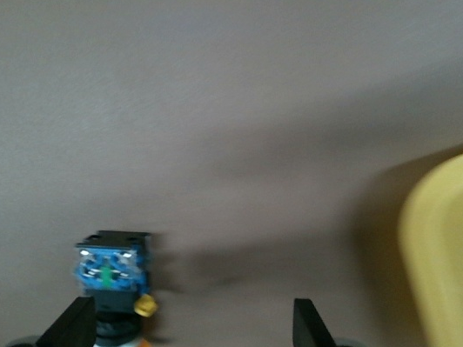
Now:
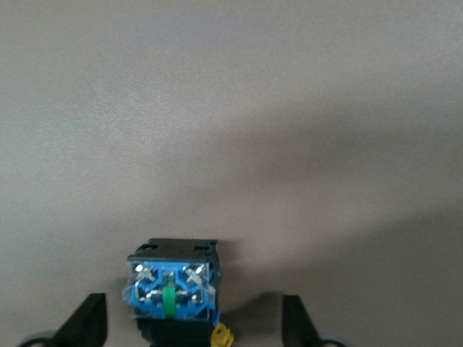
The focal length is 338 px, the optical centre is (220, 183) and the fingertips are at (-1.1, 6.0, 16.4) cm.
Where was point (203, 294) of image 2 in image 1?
[131, 273]
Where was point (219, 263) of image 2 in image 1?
[148, 250]
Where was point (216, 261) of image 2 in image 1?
[143, 248]
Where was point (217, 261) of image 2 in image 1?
[144, 248]
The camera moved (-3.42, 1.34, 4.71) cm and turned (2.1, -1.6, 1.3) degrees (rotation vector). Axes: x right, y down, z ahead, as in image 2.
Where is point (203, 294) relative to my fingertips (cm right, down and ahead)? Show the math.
In image 1: (131, 273)
Lens distortion: small
With the camera's turn undone = (131, 273) rotated by (-2.1, 1.6, -1.3) degrees = (142, 288)
Parallax in x = 142 - 203 = -61 px
Pixels from centre = 142 - 220 = -78 px
Depth = (focal length * move right - pixels from centre * move ahead) / parallax = (338 * (-3.42) - (-78) * 4.71) / (-61) = (-1155.96 - (-367.38)) / (-61) = -788.58 / (-61) = 12.9 cm
Right of the camera = (x - centre x) * depth / focal length = (203 - 220) * 12.9 / 338 = -0.6 cm
Down from the camera = (y - centre y) * depth / focal length = (294 - 183) * 12.9 / 338 = 4.2 cm
Offset = (right, down, depth) - fingertips = (-0.6, 4.2, 12.9) - (-1.1, 6.0, 16.4) = (0.5, -1.8, -3.5) cm
Would closing now pinch that exact spot? no
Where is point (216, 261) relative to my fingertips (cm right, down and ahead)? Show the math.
In image 1: (143, 248)
Lens distortion: small
With the camera's turn undone = (143, 248) rotated by (-2.1, 1.6, -1.3) degrees = (154, 262)
Parallax in x = 154 - 216 = -62 px
Pixels from centre = 154 - 220 = -66 px
Depth = (focal length * move right - pixels from centre * move ahead) / parallax = (338 * (-3.42) - (-66) * 4.71) / (-62) = (-1155.96 - (-310.86)) / (-62) = -845.1 / (-62) = 13.6 cm
Right of the camera = (x - centre x) * depth / focal length = (216 - 220) * 13.6 / 338 = -0.2 cm
Down from the camera = (y - centre y) * depth / focal length = (261 - 183) * 13.6 / 338 = 3.1 cm
Offset = (right, down, depth) - fingertips = (-0.2, 3.1, 13.6) - (-1.1, 6.0, 16.4) = (0.9, -2.9, -2.8) cm
Would closing now pinch that exact spot? no
